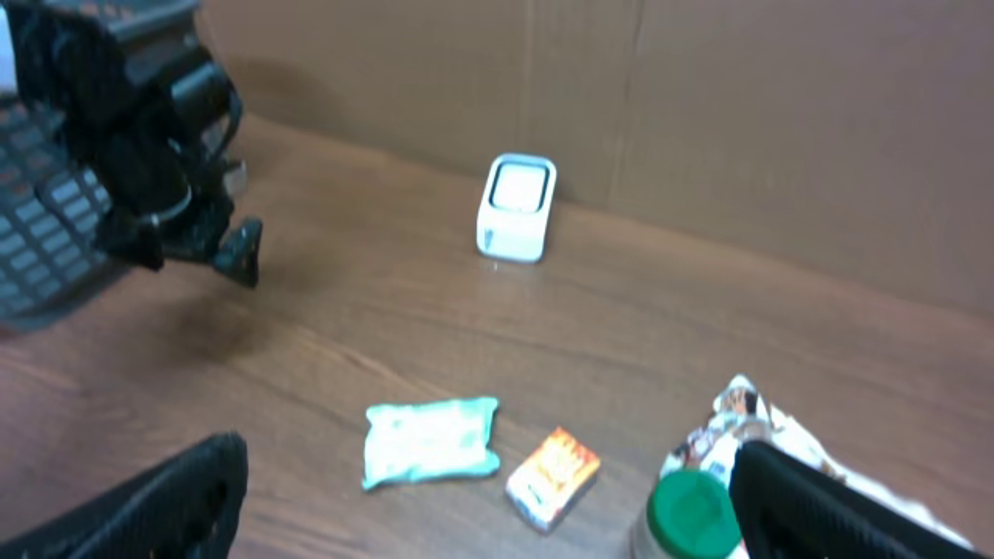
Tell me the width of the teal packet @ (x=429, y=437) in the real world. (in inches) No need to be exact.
around 3 in

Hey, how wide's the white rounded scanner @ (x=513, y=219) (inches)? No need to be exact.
around 3 in

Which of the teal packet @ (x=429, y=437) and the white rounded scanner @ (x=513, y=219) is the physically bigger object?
the white rounded scanner

